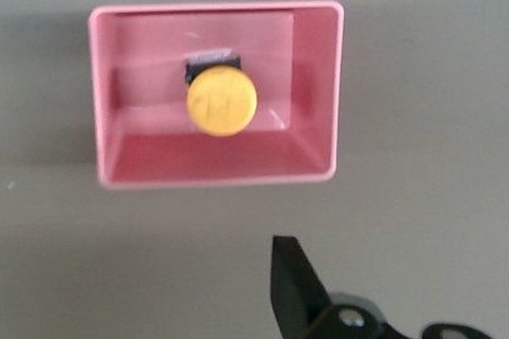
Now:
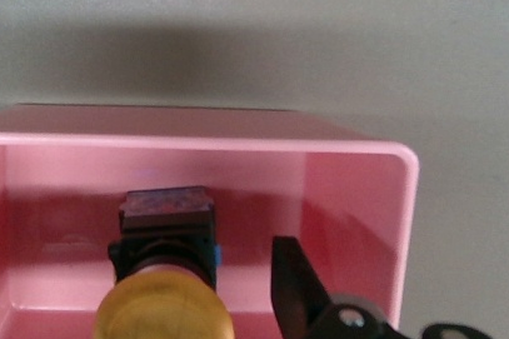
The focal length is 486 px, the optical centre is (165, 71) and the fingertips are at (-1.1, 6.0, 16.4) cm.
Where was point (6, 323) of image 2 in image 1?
[122, 141]
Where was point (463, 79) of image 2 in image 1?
out of view
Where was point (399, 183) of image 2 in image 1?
[334, 25]
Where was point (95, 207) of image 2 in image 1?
[168, 69]
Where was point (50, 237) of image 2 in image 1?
[144, 89]
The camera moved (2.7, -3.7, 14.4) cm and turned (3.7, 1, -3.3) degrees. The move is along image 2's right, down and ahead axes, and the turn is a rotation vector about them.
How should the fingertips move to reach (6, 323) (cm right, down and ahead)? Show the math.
In image 1: (122, 141)
Lens distortion: small
With the camera's turn undone = (122, 141) rotated by (-3.7, -1, 3.3) degrees = (108, 171)
Shift in y = 171 - 323 = -152 px
Pixels from centre = 171 - 71 = 100 px
Depth = (focal length · move down - pixels from centre · move ahead) / shift = (486 · (-3.7) - 100 · 14.4) / (-152) = (-1798.2 - 1440) / (-152) = -3238.2 / (-152) = 21.3 cm
Right of the camera ≈ -7.0 cm
Down from the camera ≈ 11.2 cm
Offset = (right, down, depth) - fingertips = (-7.0, 11.2, 21.3) - (-1.1, 6.0, 16.4) = (-5.9, 5.2, 4.9) cm
Between the fingers? no
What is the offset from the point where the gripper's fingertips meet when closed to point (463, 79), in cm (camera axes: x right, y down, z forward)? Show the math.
In image 1: out of view, so can't triangulate
Depth by eye ≈ 20.9 cm
Right of the camera ≈ 13.0 cm
Down from the camera ≈ 0.3 cm
Offset = (right, down, depth) - fingertips = (13.0, 0.3, 20.9) - (-1.1, 6.0, 16.4) = (14.1, -5.7, 4.5) cm
Between the fingers? no
